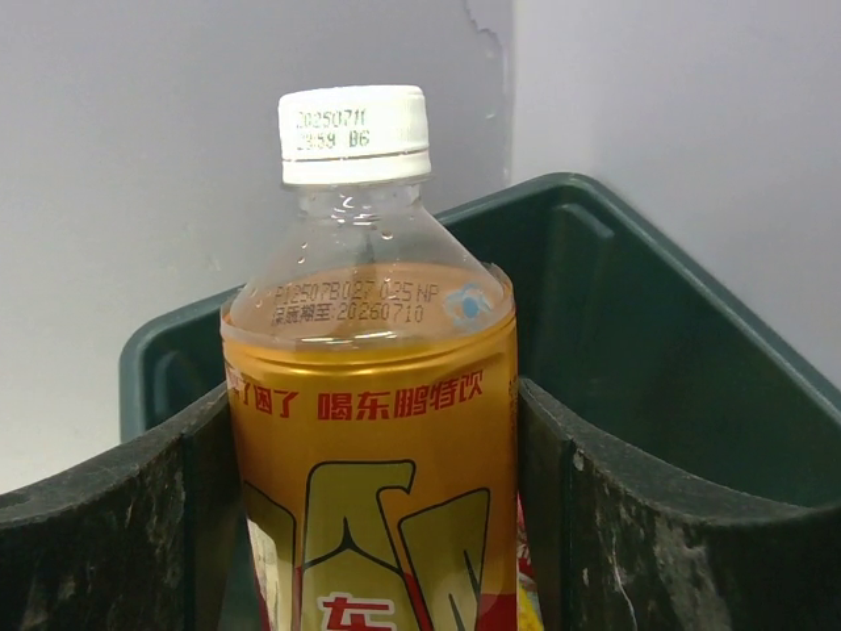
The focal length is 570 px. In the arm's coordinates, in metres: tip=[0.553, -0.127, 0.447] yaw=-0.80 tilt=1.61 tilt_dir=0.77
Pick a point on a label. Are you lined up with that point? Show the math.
Label: at (375, 433)
Going straight down, the gripper lands at: (378, 389)
Offset right in the image ≈ 0.005 m
Offset up in the image ≈ -0.031 m
Image right, in the arm's axes = (cos(yaw), sin(yaw)) = (cos(-0.80), sin(-0.80)) = (0.697, -0.717)
Image up, in the arm's axes = (-sin(yaw), cos(yaw)) = (0.717, 0.697)
Move = offset right × image right + offset up × image up = 0.005 × (0.697, -0.717) + (-0.031) × (0.717, 0.697) = (-0.019, -0.025) m
Goal = tip + move = (0.553, -0.127) + (-0.019, -0.025) = (0.534, -0.152) m
Distance to move = √((-0.019)² + (-0.025)²) = 0.031 m
Lined up (within 0.02 m)? 0.031 ≥ 0.02, so no
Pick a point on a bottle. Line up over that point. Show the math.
Bottle: at (371, 318)
Going straight down, the gripper lands at: (378, 389)
Offset right in the image ≈ 0.005 m
Offset up in the image ≈ -0.015 m (as if seen from straight overhead; perspective puts the point's pixel above the landing spot)
Image right, in the arm's axes = (cos(yaw), sin(yaw)) = (cos(-0.80), sin(-0.80)) = (0.697, -0.717)
Image up, in the arm's axes = (-sin(yaw), cos(yaw)) = (0.717, 0.697)
Move = offset right × image right + offset up × image up = 0.005 × (0.697, -0.717) + (-0.015) × (0.717, 0.697) = (-0.007, -0.014) m
Goal = tip + move = (0.553, -0.127) + (-0.007, -0.014) = (0.546, -0.141) m
Distance to move = √((-0.007)² + (-0.014)²) = 0.016 m
Lined up to begin with (within 0.02 m)? 0.016 < 0.02, so yes
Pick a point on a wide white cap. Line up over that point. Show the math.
Wide white cap: at (352, 128)
Going straight down, the gripper lands at: (378, 389)
Offset right in the image ≈ 0.005 m (as if seen from straight overhead; perspective puts the point's pixel left of the landing spot)
Offset up in the image ≈ 0.015 m
Image right, in the arm's axes = (cos(yaw), sin(yaw)) = (cos(-0.80), sin(-0.80)) = (0.697, -0.717)
Image up, in the arm's axes = (-sin(yaw), cos(yaw)) = (0.717, 0.697)
Move = offset right × image right + offset up × image up = 0.005 × (0.697, -0.717) + 0.015 × (0.717, 0.697) = (0.014, 0.007) m
Goal = tip + move = (0.553, -0.127) + (0.014, 0.007) = (0.567, -0.120) m
Distance to move = √(0.014² + 0.007²) = 0.016 m
Lined up to begin with (within 0.02 m)? 0.016 < 0.02, so yes
